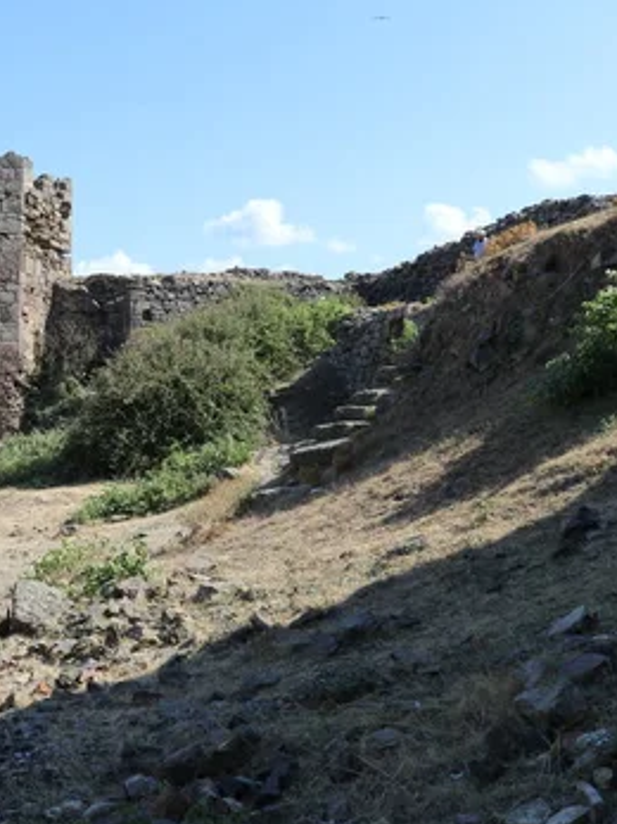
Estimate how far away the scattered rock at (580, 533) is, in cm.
648.4
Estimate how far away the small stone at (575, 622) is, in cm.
485.2
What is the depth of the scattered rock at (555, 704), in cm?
393.0
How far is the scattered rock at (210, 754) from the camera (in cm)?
443.0
